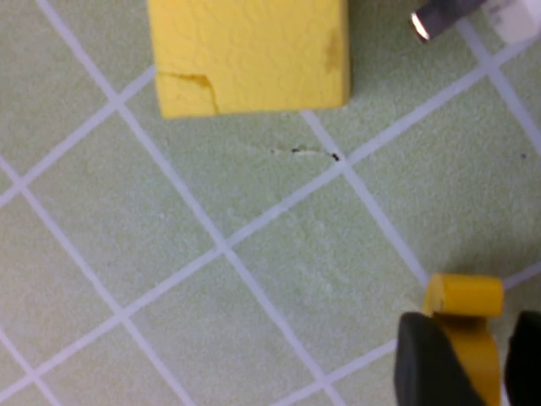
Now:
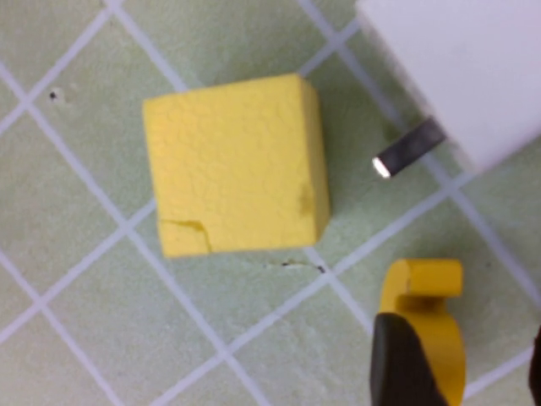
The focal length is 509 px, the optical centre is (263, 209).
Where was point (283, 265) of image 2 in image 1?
[293, 151]
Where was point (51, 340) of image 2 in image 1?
[33, 226]
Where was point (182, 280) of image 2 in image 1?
[179, 165]
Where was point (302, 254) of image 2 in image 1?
[314, 139]
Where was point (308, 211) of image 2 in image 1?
[335, 67]
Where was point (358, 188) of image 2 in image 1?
[386, 63]
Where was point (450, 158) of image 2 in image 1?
[495, 30]
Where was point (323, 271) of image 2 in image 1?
[337, 160]
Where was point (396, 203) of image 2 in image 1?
[428, 82]
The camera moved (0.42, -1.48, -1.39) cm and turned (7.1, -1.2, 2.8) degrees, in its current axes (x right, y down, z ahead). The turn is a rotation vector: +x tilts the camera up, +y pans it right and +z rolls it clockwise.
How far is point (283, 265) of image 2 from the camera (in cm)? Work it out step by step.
In image 1: (293, 151)
Lens distortion: small
Without the rotation = (293, 151) rotated by (-7.1, 1.2, -2.8) degrees = (302, 213)
Disparity in y = 213 − 265 = -52 px
Pixels from centre = 213 − 209 = 4 px
Depth = (focal length × move down − pixels from centre × move ahead) ÷ disparity = (509 × (-1.48) − 4 × (-1.39)) ÷ (-52) = (-753.32 − (-5.56)) ÷ (-52) = -747.76 ÷ (-52) = 14.4 cm
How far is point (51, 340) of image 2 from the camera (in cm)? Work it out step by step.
In image 1: (33, 226)
Lens distortion: small
Without the rotation = (33, 226) rotated by (-7.1, 1.2, -2.8) degrees = (45, 300)
Disparity in y = 300 − 340 = -40 px
Pixels from centre = 300 − 209 = 91 px
Depth = (focal length × move down − pixels from centre × move ahead) ÷ disparity = (509 × (-1.48) − 91 × (-1.39)) ÷ (-40) = (-753.32 − (-126.49)) ÷ (-40) = -626.83 ÷ (-40) = 15.7 cm
